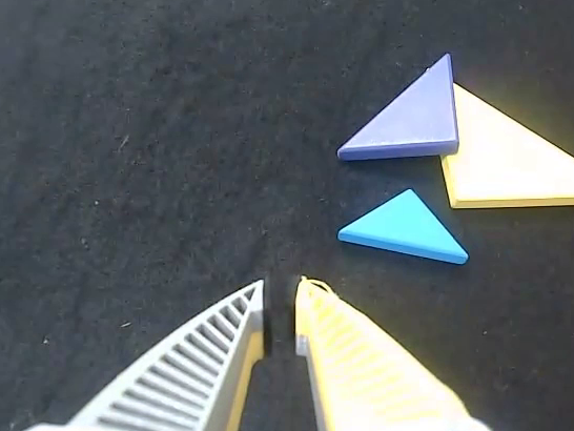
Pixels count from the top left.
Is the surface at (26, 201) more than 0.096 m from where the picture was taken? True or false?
true

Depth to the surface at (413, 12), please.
0.243 m

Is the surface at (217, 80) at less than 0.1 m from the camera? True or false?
false

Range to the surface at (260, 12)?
0.243 m

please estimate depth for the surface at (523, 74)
0.224 m

